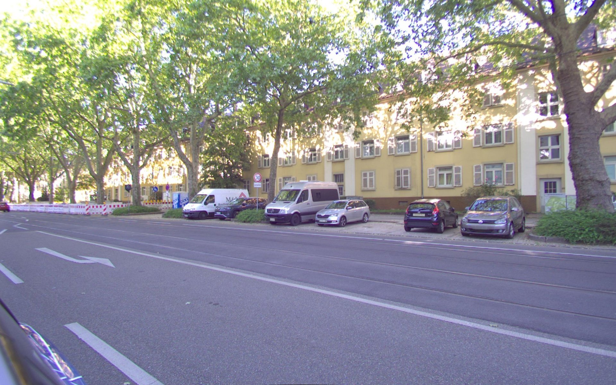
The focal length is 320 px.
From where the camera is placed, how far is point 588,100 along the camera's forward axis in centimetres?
1168

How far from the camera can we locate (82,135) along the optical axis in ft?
143

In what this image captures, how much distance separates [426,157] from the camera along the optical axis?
26.8 meters

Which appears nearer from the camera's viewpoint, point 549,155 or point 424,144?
point 549,155

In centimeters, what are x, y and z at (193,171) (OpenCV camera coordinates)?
(-957, -170, 2797)

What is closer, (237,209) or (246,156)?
(237,209)

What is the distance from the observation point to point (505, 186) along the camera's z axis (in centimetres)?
2328

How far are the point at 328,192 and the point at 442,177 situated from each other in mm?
11202

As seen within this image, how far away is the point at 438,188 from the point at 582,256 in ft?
63.2

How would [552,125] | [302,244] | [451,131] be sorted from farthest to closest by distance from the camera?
1. [451,131]
2. [552,125]
3. [302,244]

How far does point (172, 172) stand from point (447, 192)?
41452 millimetres

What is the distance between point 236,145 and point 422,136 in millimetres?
19491

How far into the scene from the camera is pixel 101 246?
1030 cm

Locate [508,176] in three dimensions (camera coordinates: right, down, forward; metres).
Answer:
(14.85, -1.02, 23.16)

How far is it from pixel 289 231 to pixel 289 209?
273 cm

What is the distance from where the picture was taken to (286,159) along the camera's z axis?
3728 cm

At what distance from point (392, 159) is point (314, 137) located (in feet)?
30.2

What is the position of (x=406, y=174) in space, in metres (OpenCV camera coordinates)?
(9.01, -1.40, 27.79)

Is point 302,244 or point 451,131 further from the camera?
point 451,131

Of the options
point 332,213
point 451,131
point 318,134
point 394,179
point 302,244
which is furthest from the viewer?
point 318,134

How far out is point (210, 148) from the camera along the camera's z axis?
3940 centimetres

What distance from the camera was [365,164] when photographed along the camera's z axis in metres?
30.3

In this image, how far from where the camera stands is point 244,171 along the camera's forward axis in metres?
37.7
